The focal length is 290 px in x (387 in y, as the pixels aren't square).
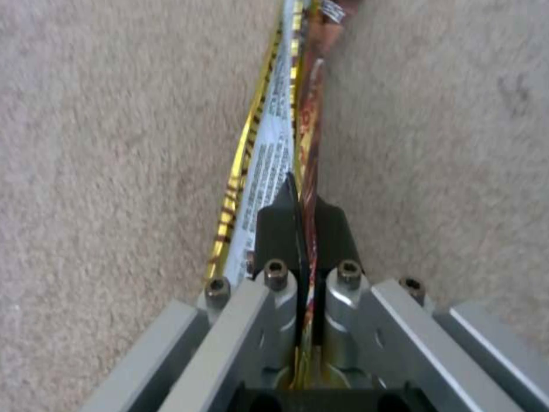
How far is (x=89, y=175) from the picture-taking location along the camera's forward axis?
0.432ft

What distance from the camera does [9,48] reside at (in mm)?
151

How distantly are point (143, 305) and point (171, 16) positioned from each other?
10.8 centimetres

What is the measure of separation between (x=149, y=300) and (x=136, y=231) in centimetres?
2.3

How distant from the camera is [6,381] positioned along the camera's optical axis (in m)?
0.114

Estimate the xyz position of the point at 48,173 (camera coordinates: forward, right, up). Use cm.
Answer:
(13.3, -10.6, 1.2)

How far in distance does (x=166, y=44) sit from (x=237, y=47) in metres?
0.037

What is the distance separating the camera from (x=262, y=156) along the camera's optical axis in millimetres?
131

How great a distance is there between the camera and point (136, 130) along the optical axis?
0.443ft

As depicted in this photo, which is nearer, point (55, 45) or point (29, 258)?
point (29, 258)

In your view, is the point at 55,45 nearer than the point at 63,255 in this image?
No

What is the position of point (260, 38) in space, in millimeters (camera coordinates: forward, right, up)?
(142, -7, 62)

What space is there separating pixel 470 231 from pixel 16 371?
18.6 cm

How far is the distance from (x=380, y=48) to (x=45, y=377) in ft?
0.584

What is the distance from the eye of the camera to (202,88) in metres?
0.137

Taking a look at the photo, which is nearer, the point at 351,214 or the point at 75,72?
the point at 351,214

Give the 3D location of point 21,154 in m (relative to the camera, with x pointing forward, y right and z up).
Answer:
(0.137, -0.121, 0.019)

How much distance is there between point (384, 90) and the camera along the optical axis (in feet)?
0.425

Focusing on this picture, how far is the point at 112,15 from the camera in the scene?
0.497ft

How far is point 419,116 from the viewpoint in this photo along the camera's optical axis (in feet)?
0.412

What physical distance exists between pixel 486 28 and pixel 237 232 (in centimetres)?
13.5
